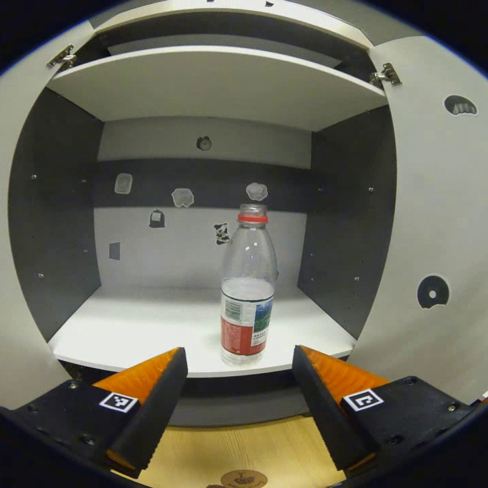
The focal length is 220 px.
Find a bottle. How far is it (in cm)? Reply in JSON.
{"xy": [250, 273], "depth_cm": 21.0}
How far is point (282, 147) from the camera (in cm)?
45.1
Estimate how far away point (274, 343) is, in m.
0.306
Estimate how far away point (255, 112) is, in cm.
37.2
